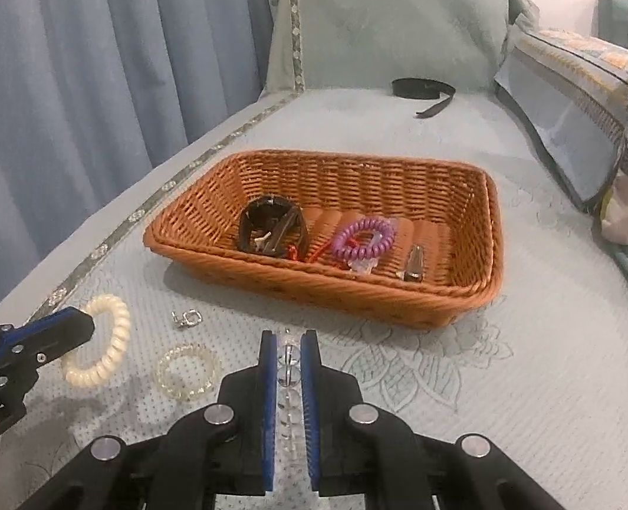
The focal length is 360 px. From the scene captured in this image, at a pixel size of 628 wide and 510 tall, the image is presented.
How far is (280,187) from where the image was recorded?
413 millimetres

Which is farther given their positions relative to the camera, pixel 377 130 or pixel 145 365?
pixel 377 130

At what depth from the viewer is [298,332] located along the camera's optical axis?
10.77 inches

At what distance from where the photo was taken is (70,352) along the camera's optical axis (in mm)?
163

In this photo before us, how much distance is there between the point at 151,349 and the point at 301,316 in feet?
0.42

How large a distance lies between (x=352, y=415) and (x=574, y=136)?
0.59m

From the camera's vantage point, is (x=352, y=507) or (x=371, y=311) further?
(x=371, y=311)

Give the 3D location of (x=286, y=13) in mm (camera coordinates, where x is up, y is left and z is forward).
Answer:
(794, 77, 1002)

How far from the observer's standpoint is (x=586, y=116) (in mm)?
412

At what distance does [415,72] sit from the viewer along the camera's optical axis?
973 millimetres

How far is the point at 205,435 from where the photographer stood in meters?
0.07

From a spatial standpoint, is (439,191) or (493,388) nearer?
(493,388)

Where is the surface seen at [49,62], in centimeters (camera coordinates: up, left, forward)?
(32.7, 43.4, 42.2)

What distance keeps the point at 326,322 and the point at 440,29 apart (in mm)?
1025

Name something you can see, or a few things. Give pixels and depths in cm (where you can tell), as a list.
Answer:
- pale yellow bead bracelet [188, 371]
- small metal clip [414, 262]: 29.8 cm
- purple spiral hair tie [364, 236]
- dark brown bangle [270, 227]
- small silver clasp [188, 318]: 29.3 cm
- orange wicker basket [479, 233]: 26.3 cm

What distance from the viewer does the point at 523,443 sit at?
180mm

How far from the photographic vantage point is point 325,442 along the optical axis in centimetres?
7.4

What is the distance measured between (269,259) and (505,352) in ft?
0.62
